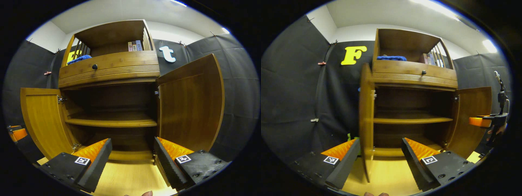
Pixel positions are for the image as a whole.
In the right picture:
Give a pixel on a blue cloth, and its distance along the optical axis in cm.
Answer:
(391, 58), 49.1 cm

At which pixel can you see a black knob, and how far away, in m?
(424, 72), 0.434 m

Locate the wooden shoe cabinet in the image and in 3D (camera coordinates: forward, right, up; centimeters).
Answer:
(413, 78), at (44.9, 12.0, 11.4)

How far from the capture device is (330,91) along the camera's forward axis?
0.759m

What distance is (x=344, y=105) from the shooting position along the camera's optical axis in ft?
2.616

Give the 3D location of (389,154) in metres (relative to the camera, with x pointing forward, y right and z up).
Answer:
(0.495, 0.001, -0.452)

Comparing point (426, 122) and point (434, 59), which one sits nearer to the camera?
point (426, 122)

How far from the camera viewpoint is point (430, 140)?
0.664 metres

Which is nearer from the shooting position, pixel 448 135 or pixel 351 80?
pixel 448 135

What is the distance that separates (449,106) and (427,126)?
37.3 centimetres

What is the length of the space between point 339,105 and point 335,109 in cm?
7.2

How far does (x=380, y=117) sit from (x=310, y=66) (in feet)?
2.791

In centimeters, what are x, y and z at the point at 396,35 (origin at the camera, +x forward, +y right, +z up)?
(58.2, 7.0, 62.6)

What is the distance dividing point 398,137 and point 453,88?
69.0cm

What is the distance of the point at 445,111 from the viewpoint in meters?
0.567

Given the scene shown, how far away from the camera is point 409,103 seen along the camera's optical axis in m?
0.823

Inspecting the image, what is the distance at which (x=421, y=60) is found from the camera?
0.793 m

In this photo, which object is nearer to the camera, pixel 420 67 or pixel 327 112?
pixel 420 67

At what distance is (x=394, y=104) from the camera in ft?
2.693

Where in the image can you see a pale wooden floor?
(383, 174)

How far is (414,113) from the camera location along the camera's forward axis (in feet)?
2.354
